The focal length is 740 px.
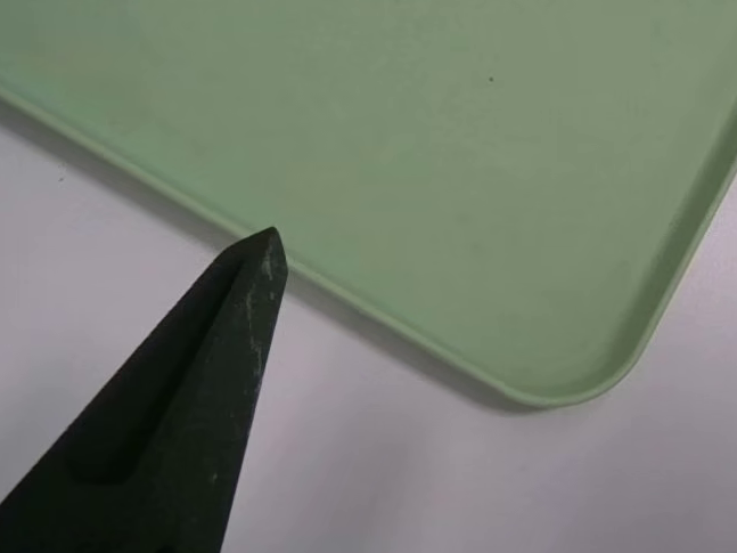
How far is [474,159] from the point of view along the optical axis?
241 millimetres

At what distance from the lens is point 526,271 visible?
237 mm

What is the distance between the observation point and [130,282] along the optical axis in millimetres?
240

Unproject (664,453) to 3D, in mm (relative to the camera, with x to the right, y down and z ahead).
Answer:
(100, 60, 234)

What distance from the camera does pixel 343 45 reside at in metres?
0.245

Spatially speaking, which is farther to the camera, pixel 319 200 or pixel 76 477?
pixel 319 200

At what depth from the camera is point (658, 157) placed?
242 mm

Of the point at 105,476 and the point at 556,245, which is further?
the point at 556,245

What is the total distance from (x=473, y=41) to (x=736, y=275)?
0.400 ft

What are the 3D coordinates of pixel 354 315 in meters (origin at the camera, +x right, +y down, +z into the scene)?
(-0.003, 0.012, 0.239)

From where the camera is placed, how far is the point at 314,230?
0.239 metres

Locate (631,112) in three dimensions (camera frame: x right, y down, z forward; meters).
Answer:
(0.091, -0.057, 0.243)

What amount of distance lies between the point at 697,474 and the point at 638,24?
158 millimetres

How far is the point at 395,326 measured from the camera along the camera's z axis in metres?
0.229

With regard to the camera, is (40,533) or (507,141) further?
(507,141)

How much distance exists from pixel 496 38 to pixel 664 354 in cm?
12.2

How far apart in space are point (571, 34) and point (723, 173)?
71mm

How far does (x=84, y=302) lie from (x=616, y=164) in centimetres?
17.5

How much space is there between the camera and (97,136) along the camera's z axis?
241mm

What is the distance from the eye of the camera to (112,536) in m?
0.073

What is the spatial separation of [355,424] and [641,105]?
0.475 feet
